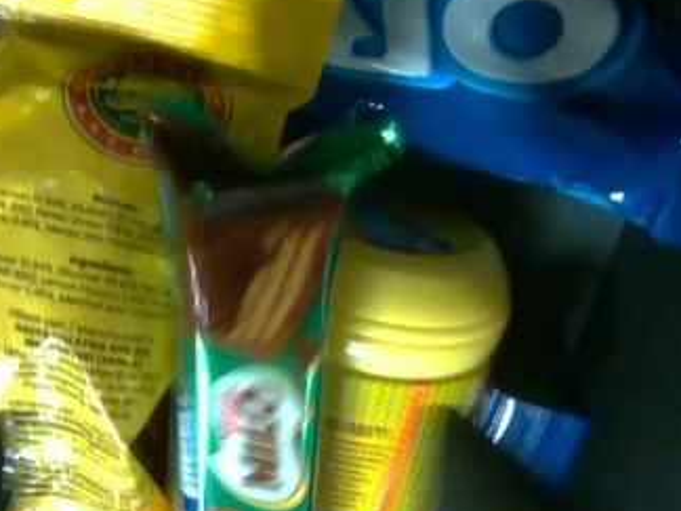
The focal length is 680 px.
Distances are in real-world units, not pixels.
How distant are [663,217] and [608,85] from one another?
2.8cm

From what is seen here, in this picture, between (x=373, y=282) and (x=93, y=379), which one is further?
(x=373, y=282)

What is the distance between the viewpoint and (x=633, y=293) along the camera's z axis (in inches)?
6.44

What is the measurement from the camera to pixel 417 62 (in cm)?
12.1

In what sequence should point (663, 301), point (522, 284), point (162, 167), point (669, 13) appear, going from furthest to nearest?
point (522, 284)
point (663, 301)
point (669, 13)
point (162, 167)

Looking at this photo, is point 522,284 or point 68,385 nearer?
point 68,385

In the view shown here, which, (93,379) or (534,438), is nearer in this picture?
(93,379)

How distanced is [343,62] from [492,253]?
4.9 centimetres

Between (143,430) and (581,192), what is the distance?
92 mm

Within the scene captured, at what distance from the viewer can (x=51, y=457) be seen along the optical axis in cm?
11.2

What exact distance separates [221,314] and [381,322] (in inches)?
1.49

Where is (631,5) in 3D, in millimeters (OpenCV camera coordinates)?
(49, -43, 124)

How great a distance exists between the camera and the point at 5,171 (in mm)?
103

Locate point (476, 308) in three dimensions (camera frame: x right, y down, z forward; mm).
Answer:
(24, 9, 133)

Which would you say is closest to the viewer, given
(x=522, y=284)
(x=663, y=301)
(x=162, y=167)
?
(x=162, y=167)

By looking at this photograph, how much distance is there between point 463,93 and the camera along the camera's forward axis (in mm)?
125

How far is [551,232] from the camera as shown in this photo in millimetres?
179

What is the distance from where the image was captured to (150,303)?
0.363ft

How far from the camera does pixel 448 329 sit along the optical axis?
0.131 meters

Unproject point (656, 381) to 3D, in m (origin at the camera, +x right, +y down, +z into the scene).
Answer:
(0.060, 0.024, 0.147)

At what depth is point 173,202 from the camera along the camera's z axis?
9.8 cm

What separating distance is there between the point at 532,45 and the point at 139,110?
0.227ft

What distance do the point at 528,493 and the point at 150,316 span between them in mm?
62
